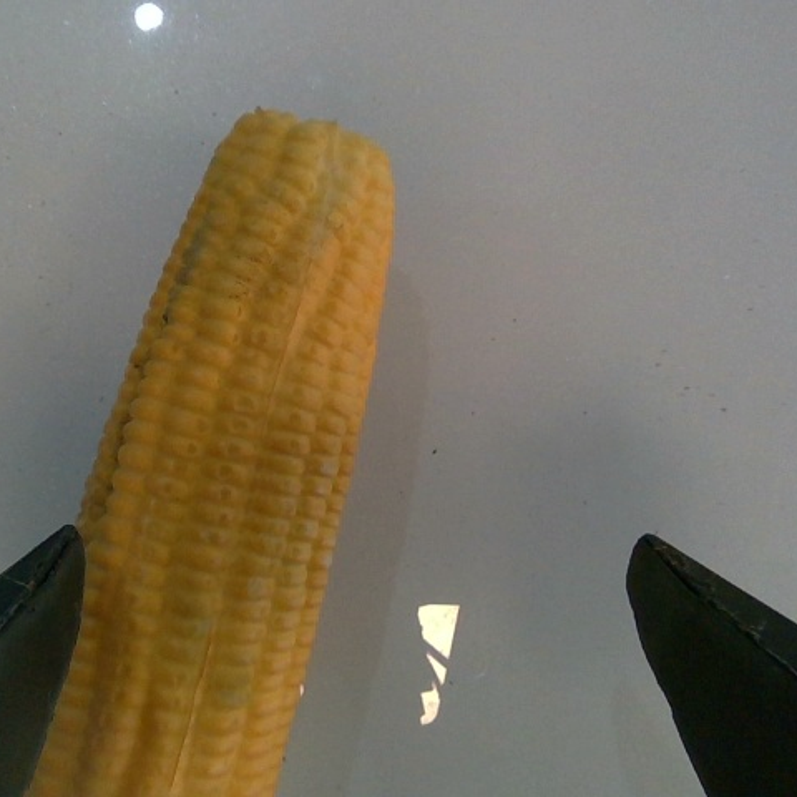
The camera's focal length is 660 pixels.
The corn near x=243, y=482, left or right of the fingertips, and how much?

left by 0.017 m

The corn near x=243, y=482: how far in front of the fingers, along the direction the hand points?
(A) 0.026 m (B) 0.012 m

B

